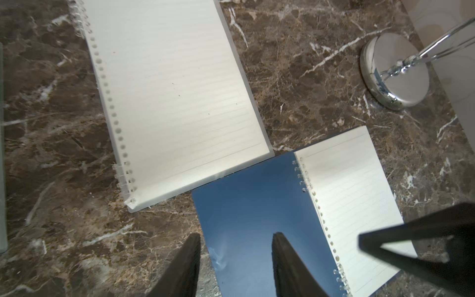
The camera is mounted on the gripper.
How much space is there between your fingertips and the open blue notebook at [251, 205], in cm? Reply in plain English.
Distance is 12.7 cm.
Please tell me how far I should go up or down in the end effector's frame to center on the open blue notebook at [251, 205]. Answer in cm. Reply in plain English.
Go 7.4 cm down.
